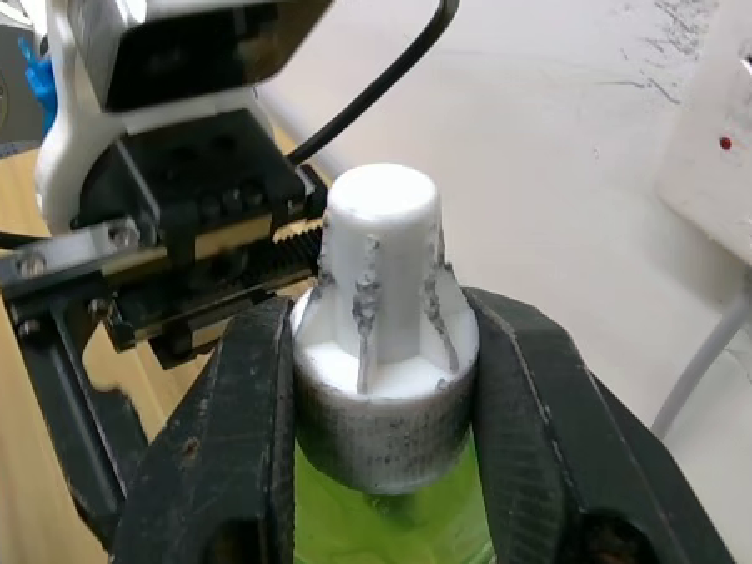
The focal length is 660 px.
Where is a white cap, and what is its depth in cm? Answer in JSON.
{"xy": [386, 329], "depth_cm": 8.0}
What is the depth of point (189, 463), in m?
0.064
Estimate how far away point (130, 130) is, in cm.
14.0
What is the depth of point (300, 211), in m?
0.151
